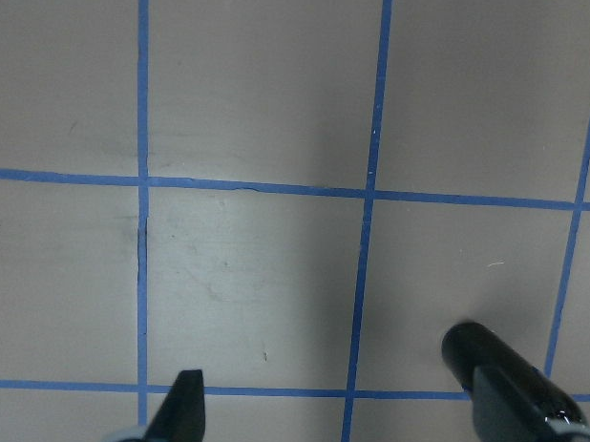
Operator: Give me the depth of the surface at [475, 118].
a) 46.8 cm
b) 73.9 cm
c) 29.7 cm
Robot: a) 46.8 cm
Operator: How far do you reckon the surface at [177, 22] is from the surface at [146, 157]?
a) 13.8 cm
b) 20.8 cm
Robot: a) 13.8 cm
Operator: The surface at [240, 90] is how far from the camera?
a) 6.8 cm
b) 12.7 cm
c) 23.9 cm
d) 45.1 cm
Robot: d) 45.1 cm
